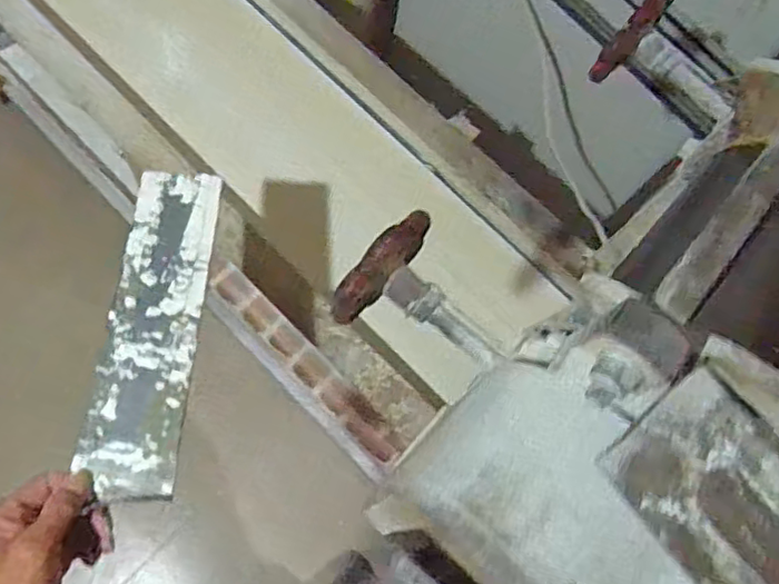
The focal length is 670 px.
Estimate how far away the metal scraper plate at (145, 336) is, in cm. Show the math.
Endpoints: (172, 174), (117, 501)
Actual span ≈ 29.2 cm
Span in pixels = √((172 − 117)² + (501 − 174)²) = 332 px
Depth = focal length × actual span ÷ span in pixels = 670 × 29.2 ÷ 332 = 58.9 cm
